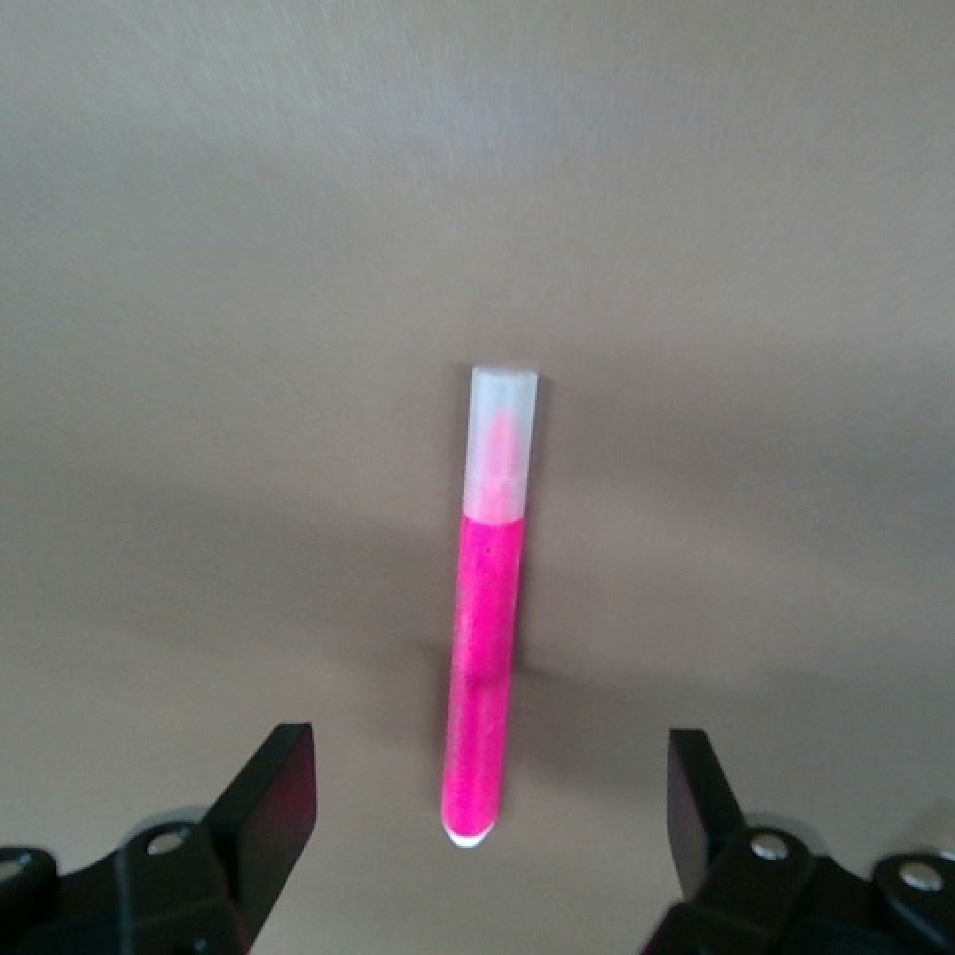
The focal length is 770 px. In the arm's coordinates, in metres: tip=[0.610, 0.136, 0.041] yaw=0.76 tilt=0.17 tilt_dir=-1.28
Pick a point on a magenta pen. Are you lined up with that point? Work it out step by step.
Magenta pen: at (482, 637)
Spot straight below the gripper: (517, 665)
Gap right in the image ≈ -0.008 m
Gap up in the image ≈ 0.012 m
Image right, in the arm's axes = (cos(yaw), sin(yaw)) = (cos(0.76), sin(0.76)) = (0.725, 0.689)
Image up, in the arm's axes = (-sin(yaw), cos(yaw)) = (-0.689, 0.725)
Move = gap right · image right + gap up · image up = -0.008 · (0.725, 0.689) + 0.012 · (-0.689, 0.725) = (-0.014, 0.003) m
New position = tip + move = (0.610, 0.136) + (-0.014, 0.003) = (0.596, 0.139) m
Distance to move = √((-0.014)² + 0.003²) = 0.014 m
Lined up (within 0.02 m)? 0.014 < 0.02, so yes
